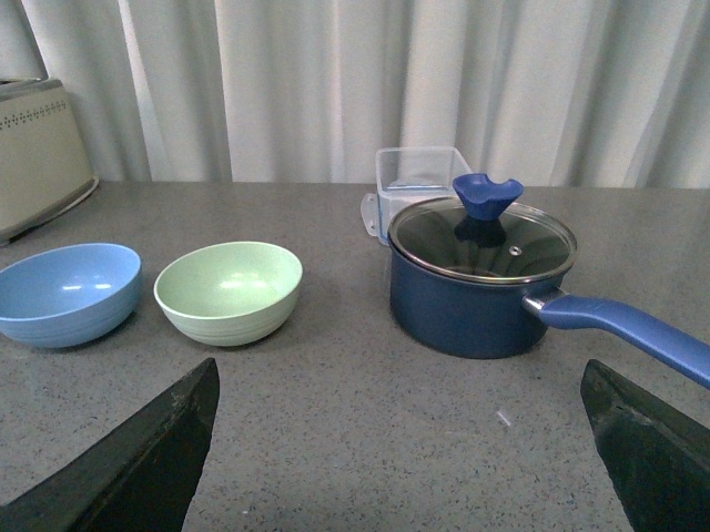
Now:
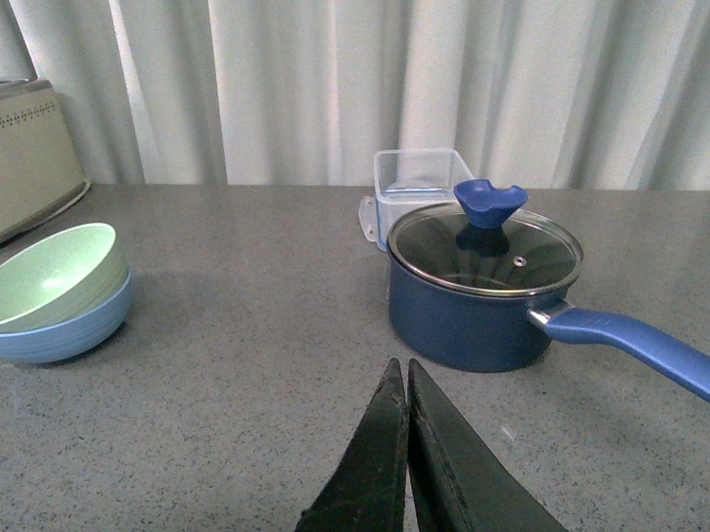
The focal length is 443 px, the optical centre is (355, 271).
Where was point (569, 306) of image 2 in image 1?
[563, 294]
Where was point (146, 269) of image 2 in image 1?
[155, 262]
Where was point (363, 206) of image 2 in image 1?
[365, 203]
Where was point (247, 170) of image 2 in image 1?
[252, 167]
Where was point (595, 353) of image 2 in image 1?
[589, 341]
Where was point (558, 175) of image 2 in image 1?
[557, 173]
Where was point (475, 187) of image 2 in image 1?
[473, 181]
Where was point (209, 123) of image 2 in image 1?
[214, 122]
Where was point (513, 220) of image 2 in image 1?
[510, 213]
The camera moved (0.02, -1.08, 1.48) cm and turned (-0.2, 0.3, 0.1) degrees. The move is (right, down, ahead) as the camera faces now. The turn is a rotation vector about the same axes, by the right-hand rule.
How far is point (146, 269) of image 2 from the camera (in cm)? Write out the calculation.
In image 1: (155, 262)
Lens distortion: small
Corrected for the turn = (155, 262) rotated by (0.2, -0.3, -0.1) degrees = (152, 261)
Disparity in y = 261 - 269 = -8 px, too small to triangulate
Depth ≈ 53.3 cm
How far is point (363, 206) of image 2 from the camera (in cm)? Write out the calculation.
In image 1: (365, 203)
Lens distortion: small
Corrected for the turn = (365, 203) rotated by (0.2, -0.3, -0.1) degrees = (363, 201)
Disparity in y = 201 - 206 = -5 px, too small to triangulate
Depth ≈ 67.2 cm
